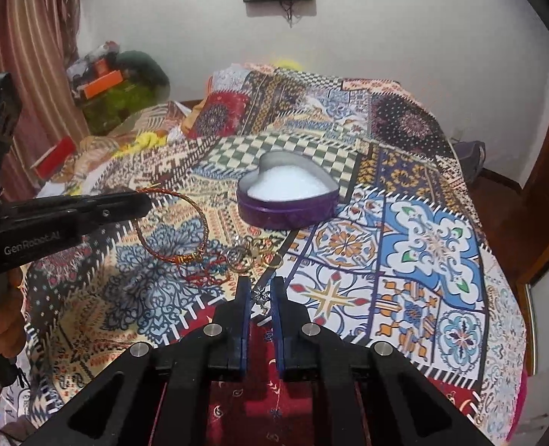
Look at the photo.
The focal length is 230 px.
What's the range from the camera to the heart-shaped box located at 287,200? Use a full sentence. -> Looking through the camera, the heart-shaped box located at 287,200 is about 20.6cm away.
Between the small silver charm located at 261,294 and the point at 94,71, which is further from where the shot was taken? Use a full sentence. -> Comparing how far the point at 94,71 and the small silver charm located at 261,294 are from the camera, the farther is the point at 94,71.
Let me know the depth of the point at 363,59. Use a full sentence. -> Along the camera's viewing axis, the point at 363,59 is 107.1cm out.
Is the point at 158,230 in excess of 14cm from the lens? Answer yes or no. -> yes
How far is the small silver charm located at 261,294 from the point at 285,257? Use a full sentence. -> Taking depth into account, the small silver charm located at 261,294 and the point at 285,257 are 4.5cm apart.
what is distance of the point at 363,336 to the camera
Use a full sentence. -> Along the camera's viewing axis, the point at 363,336 is 12.5cm out.
